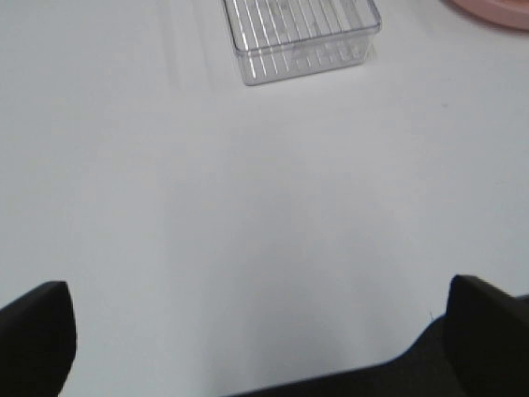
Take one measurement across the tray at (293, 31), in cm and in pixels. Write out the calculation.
True size ≈ 14.3 cm
Edges: (232, 36), (375, 8)
Size in pixels = sqrt((375 - 232)^2 + (36 - 8)^2) = 146 px
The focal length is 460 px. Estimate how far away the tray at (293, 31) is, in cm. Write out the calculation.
Distance from the camera = focal length * true size / size in pixels = 460 * 14.3 / 146 = 45.1 cm
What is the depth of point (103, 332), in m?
0.340
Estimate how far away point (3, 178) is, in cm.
40.4
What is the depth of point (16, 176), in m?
0.404
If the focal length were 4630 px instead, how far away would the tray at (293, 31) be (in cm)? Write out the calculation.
Distance from the camera = focal length * true size / size in pixels = 4630 * 14.3 / 146 = 453.5 cm
